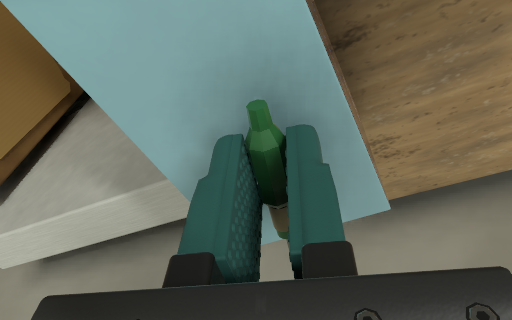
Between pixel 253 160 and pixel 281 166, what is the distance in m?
0.01

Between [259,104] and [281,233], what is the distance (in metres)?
0.06

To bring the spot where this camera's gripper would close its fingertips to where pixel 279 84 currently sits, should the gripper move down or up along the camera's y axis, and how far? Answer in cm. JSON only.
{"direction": "up", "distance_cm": 3.3}

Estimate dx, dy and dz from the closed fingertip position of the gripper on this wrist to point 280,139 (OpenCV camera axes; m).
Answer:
(0.002, -0.010, -0.016)

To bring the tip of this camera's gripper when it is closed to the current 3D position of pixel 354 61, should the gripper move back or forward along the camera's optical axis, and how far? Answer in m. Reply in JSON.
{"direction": "forward", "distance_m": 0.091}

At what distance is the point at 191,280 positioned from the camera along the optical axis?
0.08 m

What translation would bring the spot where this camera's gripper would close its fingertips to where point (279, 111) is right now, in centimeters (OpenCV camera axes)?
(0.3, -2.4, 1.1)

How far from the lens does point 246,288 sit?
0.07 meters

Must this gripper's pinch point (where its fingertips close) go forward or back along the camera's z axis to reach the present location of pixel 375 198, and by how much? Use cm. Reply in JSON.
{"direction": "forward", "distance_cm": 4.3}

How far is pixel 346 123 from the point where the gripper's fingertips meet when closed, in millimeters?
40

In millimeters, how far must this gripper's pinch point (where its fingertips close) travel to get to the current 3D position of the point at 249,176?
14

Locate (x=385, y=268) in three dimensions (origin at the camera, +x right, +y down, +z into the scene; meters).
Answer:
(0.108, 0.091, 0.280)

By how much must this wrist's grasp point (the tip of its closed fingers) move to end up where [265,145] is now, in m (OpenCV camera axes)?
(-0.003, -0.008, -0.018)

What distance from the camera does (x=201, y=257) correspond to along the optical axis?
0.08 metres

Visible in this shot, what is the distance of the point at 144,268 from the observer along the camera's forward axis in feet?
1.34

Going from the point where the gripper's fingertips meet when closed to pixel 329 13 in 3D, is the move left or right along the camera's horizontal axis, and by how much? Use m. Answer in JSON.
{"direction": "right", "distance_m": 0.038}

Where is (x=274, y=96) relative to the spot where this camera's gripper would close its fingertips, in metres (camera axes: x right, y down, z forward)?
(0.001, -0.029, 0.007)

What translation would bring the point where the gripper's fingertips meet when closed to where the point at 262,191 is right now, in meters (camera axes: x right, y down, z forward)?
(-0.004, 0.009, -0.002)

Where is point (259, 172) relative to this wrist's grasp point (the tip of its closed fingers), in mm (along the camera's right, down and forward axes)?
(-5, 1, -10)
